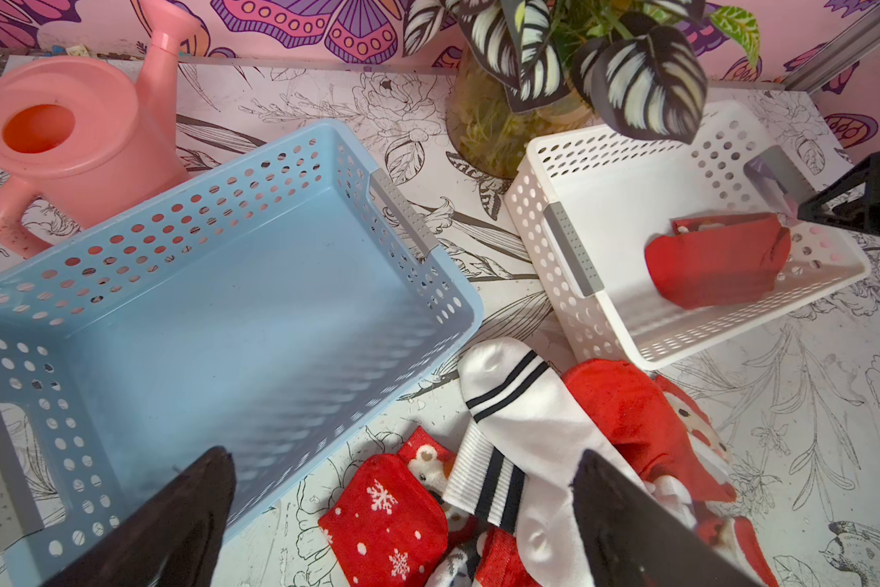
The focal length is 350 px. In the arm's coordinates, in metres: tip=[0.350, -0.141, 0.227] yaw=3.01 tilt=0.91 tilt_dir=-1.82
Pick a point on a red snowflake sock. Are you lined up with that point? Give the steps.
Red snowflake sock: pixel (385, 508)
Going straight down, the gripper lands at: (364, 449)
Offset right in the image: about 0.016 m
Offset up in the image: about -0.037 m
Image right, in the arm's axes = (cos(yaw), sin(yaw)) = (cos(3.01), sin(3.01)) = (-0.991, 0.131)
Image up, in the arm's axes = (-sin(yaw), cos(yaw)) = (-0.131, -0.991)
Move = offset right * image right + offset up * image up = 0.016 * (-0.991, 0.131) + (-0.037) * (-0.131, -0.991) = (-0.011, 0.039) m
Goal = tip + move = (0.350, -0.141) + (-0.011, 0.039) = (0.339, -0.102) m
Distance to move = sqrt((-0.011)^2 + 0.039^2) = 0.041 m
Lined up (within 0.02 m)? 0.041 >= 0.02, so no
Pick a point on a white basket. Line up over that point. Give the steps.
White basket: pixel (568, 249)
Going straight down, the gripper lands at: (364, 449)
Offset right in the image: about 0.162 m
Offset up in the image: about 0.146 m
Image right, in the arm's axes = (cos(yaw), sin(yaw)) = (cos(3.01), sin(3.01)) = (-0.991, 0.131)
Image up, in the arm's axes = (-sin(yaw), cos(yaw)) = (-0.131, -0.991)
Move = offset right * image right + offset up * image up = 0.162 * (-0.991, 0.131) + 0.146 * (-0.131, -0.991) = (-0.180, -0.123) m
Goal = tip + move = (0.350, -0.141) + (-0.180, -0.123) = (0.170, -0.264) m
Distance to move = sqrt((-0.180)^2 + (-0.123)^2) = 0.218 m
Lined up before the move (within 0.02 m)? 0.218 >= 0.02, so no
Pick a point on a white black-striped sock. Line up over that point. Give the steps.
White black-striped sock: pixel (519, 398)
Going straight down, the gripper lands at: (364, 449)
Offset right in the image: about 0.121 m
Offset up in the image: about 0.035 m
Image right, in the arm's axes = (cos(yaw), sin(yaw)) = (cos(3.01), sin(3.01)) = (-0.991, 0.131)
Image up, in the arm's axes = (-sin(yaw), cos(yaw)) = (-0.131, -0.991)
Move = offset right * image right + offset up * image up = 0.121 * (-0.991, 0.131) + 0.035 * (-0.131, -0.991) = (-0.124, -0.019) m
Goal = tip + move = (0.350, -0.141) + (-0.124, -0.019) = (0.226, -0.160) m
Distance to move = sqrt((-0.124)^2 + (-0.019)^2) = 0.125 m
Lined up before the move (within 0.02 m)? 0.125 >= 0.02, so no
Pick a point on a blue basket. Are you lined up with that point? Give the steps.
Blue basket: pixel (226, 300)
Going straight down, the gripper lands at: (364, 449)
Offset right in the image: about -0.130 m
Offset up in the image: about 0.116 m
Image right, in the arm's axes = (cos(yaw), sin(yaw)) = (cos(3.01), sin(3.01)) = (-0.991, 0.131)
Image up, in the arm's axes = (-sin(yaw), cos(yaw)) = (-0.131, -0.991)
Move = offset right * image right + offset up * image up = -0.130 * (-0.991, 0.131) + 0.116 * (-0.131, -0.991) = (0.114, -0.132) m
Goal = tip + move = (0.350, -0.141) + (0.114, -0.132) = (0.464, -0.273) m
Distance to move = sqrt(0.114^2 + (-0.132)^2) = 0.174 m
Lined up (within 0.02 m)? 0.174 >= 0.02, so no
